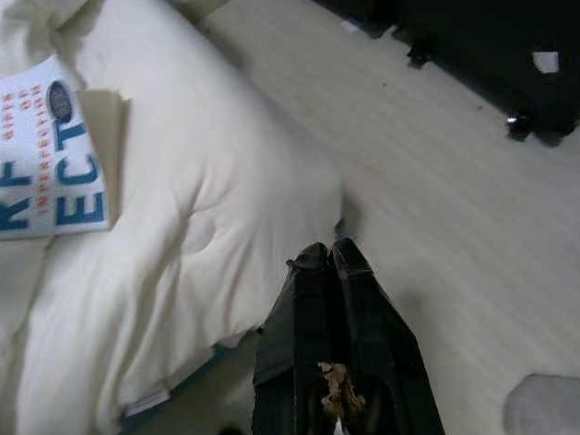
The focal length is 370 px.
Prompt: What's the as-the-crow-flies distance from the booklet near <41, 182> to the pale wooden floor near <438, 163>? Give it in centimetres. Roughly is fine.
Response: 74 cm

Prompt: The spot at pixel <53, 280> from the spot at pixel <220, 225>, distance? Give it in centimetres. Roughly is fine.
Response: 14 cm

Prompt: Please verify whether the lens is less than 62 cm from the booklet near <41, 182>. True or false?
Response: true

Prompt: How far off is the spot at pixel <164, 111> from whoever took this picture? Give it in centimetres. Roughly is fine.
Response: 36 cm

